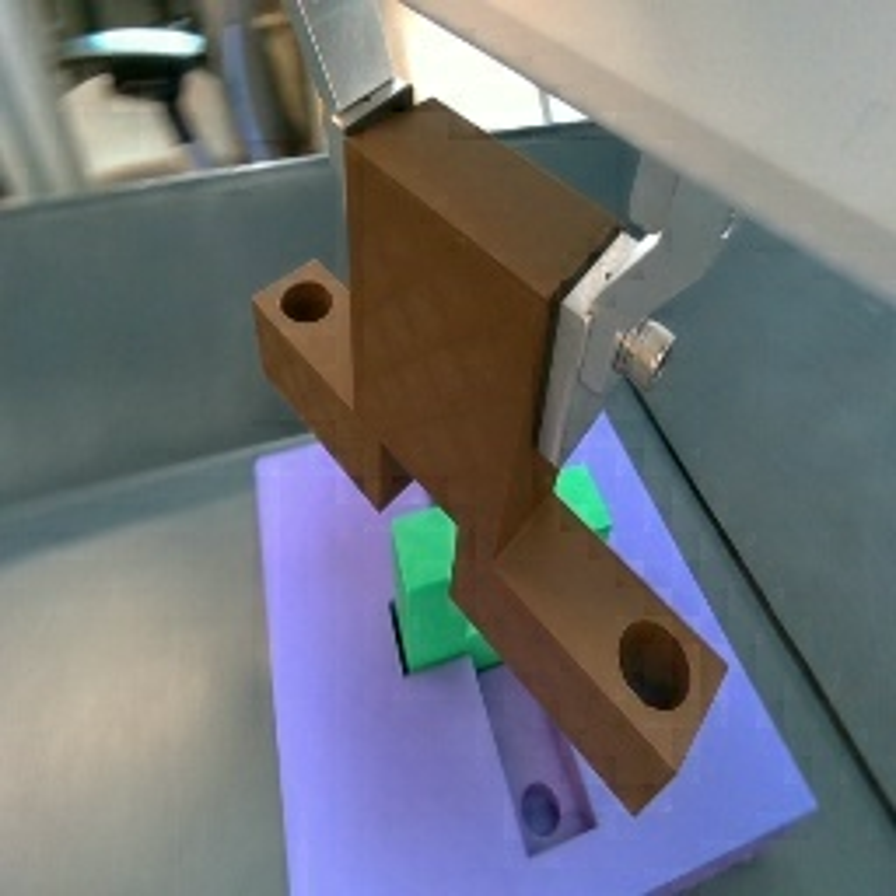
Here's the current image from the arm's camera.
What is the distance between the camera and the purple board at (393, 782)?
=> The purple board at (393, 782) sits about 24.3 cm away.
